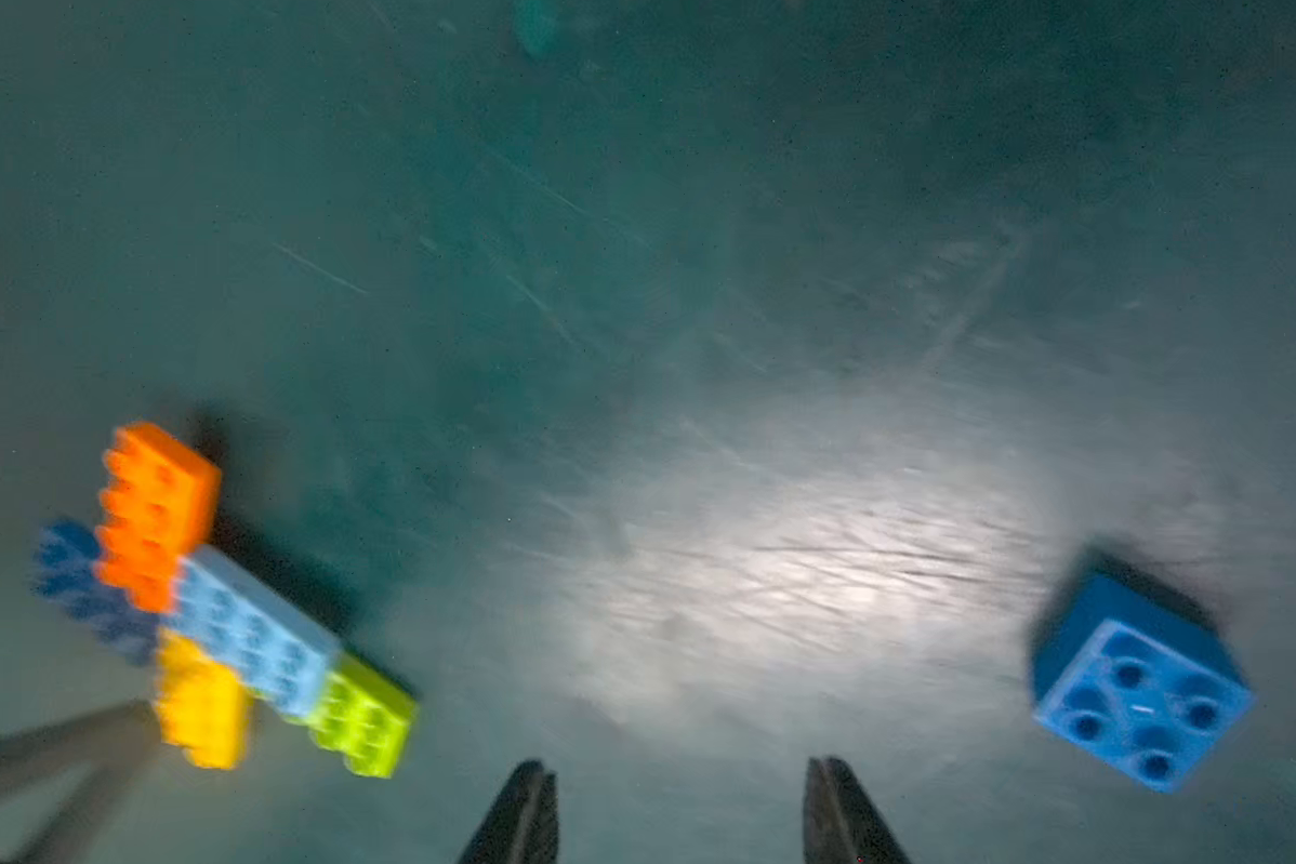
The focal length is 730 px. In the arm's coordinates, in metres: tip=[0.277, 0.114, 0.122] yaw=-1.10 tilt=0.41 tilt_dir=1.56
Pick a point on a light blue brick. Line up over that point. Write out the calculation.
Light blue brick: pixel (245, 624)
Spot straight below the gripper: (806, 476)
Error right in the image ≈ -0.191 m
Error up in the image ≈ -0.070 m
Image right, in the arm's axes = (cos(yaw), sin(yaw)) = (cos(-1.10), sin(-1.10)) = (0.454, -0.891)
Image up, in the arm's axes = (-sin(yaw), cos(yaw)) = (0.891, 0.454)
Move = error right × image right + error up × image up = -0.191 × (0.454, -0.891) + (-0.070) × (0.891, 0.454) = (-0.149, 0.138) m
New position = tip + move = (0.277, 0.114) + (-0.149, 0.138) = (0.128, 0.252) m
Length of the move = √((-0.149)² + 0.138²) = 0.203 m
Lined up before moving (within 0.02 m)? 0.203 ≥ 0.02, so no
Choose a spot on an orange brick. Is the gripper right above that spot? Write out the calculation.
Orange brick: pixel (158, 502)
Spot straight below the gripper: (806, 476)
Error right in the image ≈ -0.224 m
Error up in the image ≈ -0.030 m
Image right, in the arm's axes = (cos(yaw), sin(yaw)) = (cos(-1.10), sin(-1.10)) = (0.454, -0.891)
Image up, in the arm's axes = (-sin(yaw), cos(yaw)) = (0.891, 0.454)
Move = error right × image right + error up × image up = -0.224 × (0.454, -0.891) + (-0.030) × (0.891, 0.454) = (-0.128, 0.186) m
New position = tip + move = (0.277, 0.114) + (-0.128, 0.186) = (0.149, 0.300) m
Length of the move = √((-0.128)² + 0.186²) = 0.226 m
Lined up (within 0.02 m)? 0.226 ≥ 0.02, so no
